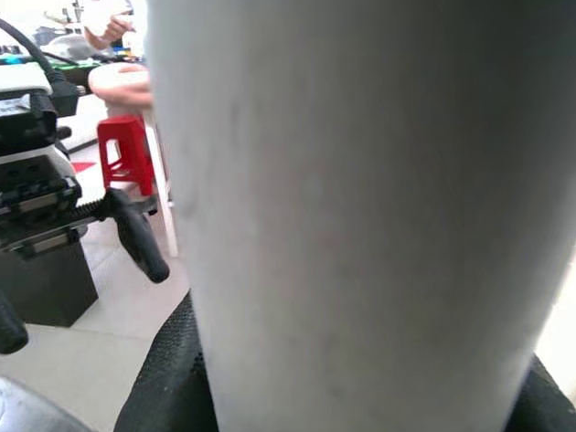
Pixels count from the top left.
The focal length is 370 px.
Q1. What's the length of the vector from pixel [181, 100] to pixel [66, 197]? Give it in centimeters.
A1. It comes to 23.8 cm.

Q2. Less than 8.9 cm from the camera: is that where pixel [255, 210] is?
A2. yep

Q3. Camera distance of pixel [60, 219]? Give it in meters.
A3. Depth: 0.254 m.

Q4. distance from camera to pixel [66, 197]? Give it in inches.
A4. 9.8 in, roughly.

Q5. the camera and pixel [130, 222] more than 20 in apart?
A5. nope

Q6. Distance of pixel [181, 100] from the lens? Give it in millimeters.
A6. Estimated at 52 mm.

